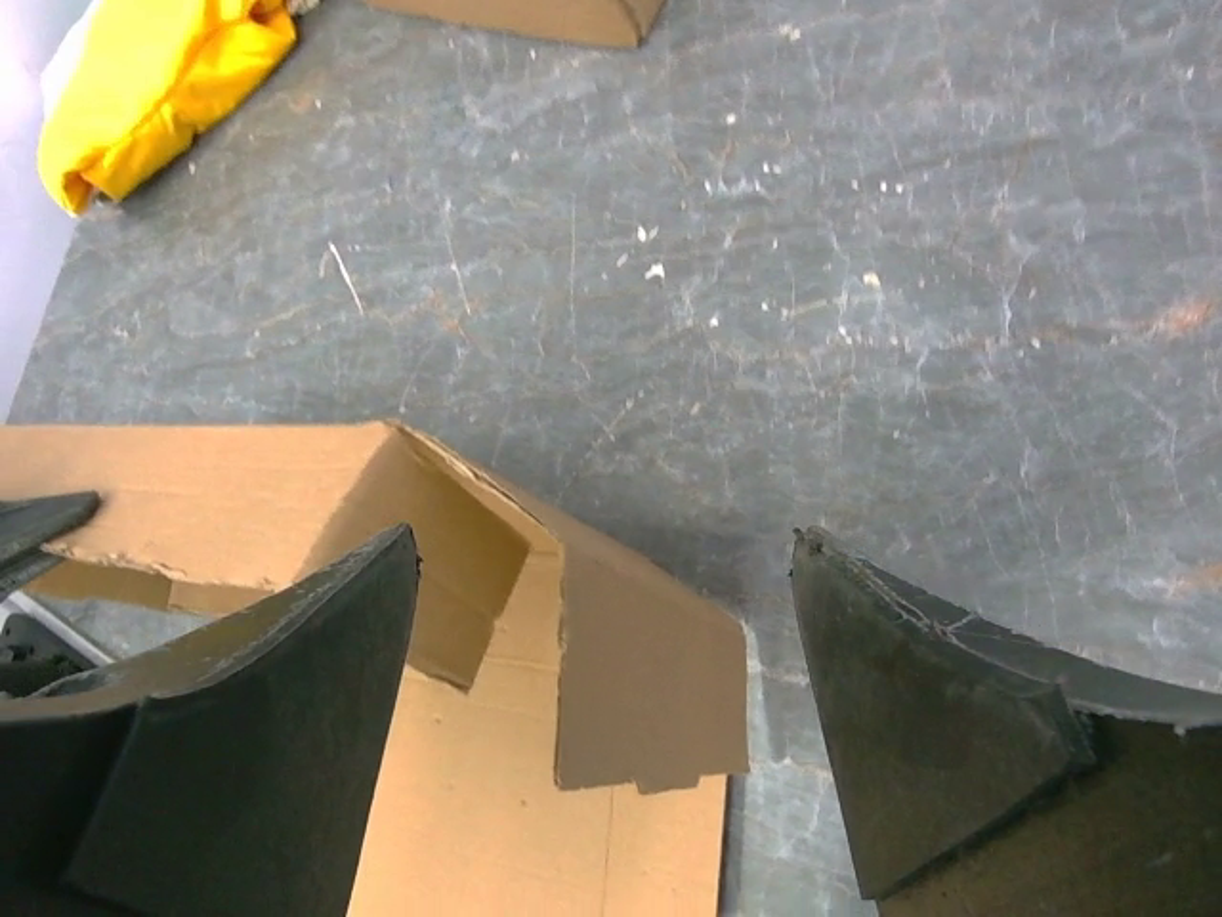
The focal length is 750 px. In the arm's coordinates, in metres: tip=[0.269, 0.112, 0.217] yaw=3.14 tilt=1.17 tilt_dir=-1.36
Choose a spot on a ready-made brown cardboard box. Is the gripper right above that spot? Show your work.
Ready-made brown cardboard box: pixel (604, 679)
Spot straight below the gripper: (812, 594)
Error right in the image ≈ -0.031 m
Error up in the image ≈ -0.030 m
Image right, in the arm's axes = (cos(yaw), sin(yaw)) = (cos(3.14), sin(3.14)) = (-1.000, 0.002)
Image up, in the arm's axes = (-sin(yaw), cos(yaw)) = (-0.002, -1.000)
Move = error right × image right + error up × image up = -0.031 × (-1.000, 0.002) + (-0.030) × (-0.002, -1.000) = (0.031, 0.030) m
Target = tip + move = (0.269, 0.112) + (0.031, 0.030) = (0.300, 0.142) m
Length of the move = √(0.031² + 0.030²) = 0.043 m
Lined up (within 0.02 m)? 0.043 ≥ 0.02, so no
